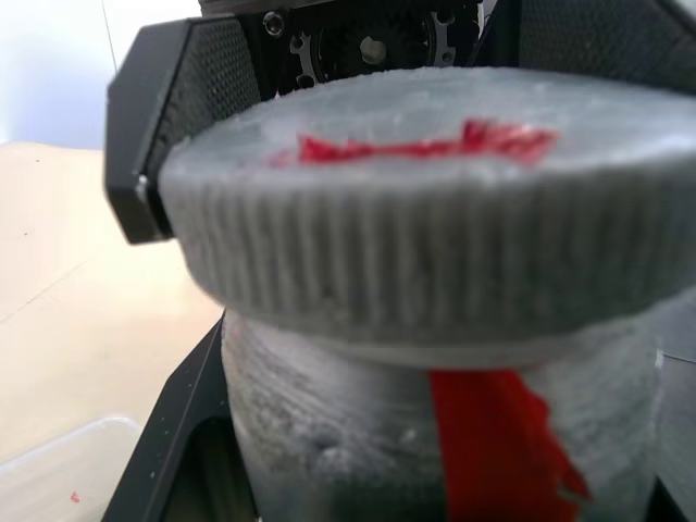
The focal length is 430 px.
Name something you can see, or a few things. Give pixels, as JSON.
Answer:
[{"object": "shallow clear plastic box", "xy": [65, 469]}]

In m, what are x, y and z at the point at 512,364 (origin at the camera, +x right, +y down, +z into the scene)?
(0.022, 0.014, 0.057)

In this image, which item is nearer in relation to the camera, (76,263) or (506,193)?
(506,193)

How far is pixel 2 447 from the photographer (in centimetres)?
23.0

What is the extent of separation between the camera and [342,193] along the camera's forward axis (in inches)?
1.94

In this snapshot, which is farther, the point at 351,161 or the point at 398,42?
the point at 398,42

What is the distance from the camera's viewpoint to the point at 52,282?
381 mm

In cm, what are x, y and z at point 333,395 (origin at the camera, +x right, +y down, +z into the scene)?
(-0.2, 1.9, 6.0)

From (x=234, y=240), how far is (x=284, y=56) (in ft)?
0.221

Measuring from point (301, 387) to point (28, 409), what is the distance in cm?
27.7

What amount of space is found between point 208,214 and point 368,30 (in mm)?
76

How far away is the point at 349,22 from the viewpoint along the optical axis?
0.106 meters

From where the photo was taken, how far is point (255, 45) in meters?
0.102

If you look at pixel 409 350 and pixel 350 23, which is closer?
pixel 409 350

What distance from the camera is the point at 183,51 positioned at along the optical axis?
2.53 inches

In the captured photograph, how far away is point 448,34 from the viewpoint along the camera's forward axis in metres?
0.107

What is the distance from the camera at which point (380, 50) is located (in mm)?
109

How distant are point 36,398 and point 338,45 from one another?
0.924ft
